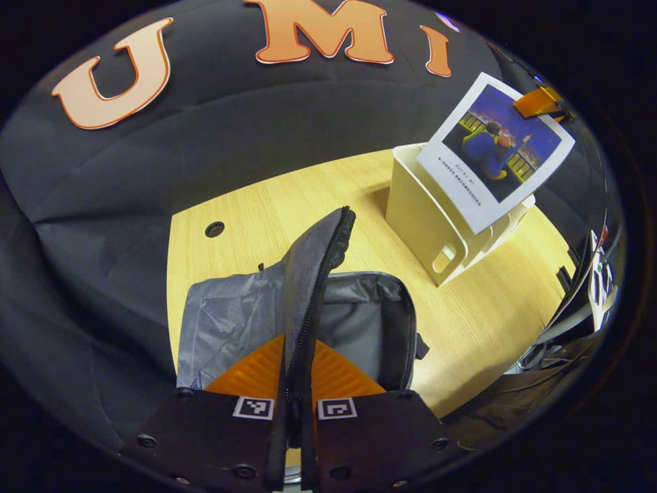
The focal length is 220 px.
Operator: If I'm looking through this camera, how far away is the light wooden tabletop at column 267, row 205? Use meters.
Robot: 0.543 m
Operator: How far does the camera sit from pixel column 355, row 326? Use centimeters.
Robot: 32.8 cm
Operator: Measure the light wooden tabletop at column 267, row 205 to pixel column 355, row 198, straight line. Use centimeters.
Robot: 23.0 cm
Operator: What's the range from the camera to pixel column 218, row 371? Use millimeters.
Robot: 255 mm
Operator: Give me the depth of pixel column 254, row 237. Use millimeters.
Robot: 478 mm
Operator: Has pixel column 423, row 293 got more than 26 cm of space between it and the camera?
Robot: yes
